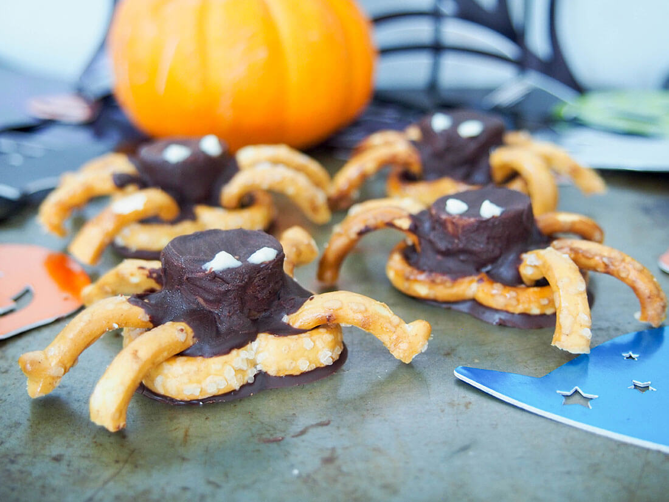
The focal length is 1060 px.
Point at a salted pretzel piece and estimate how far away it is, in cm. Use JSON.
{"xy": [243, 362], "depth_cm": 21.6}
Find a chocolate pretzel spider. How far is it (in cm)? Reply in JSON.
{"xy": [216, 325], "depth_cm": 21.8}
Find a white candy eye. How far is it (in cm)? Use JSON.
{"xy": [221, 262], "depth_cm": 21.3}
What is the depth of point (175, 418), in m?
0.212
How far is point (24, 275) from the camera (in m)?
0.268
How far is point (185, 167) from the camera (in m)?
0.273
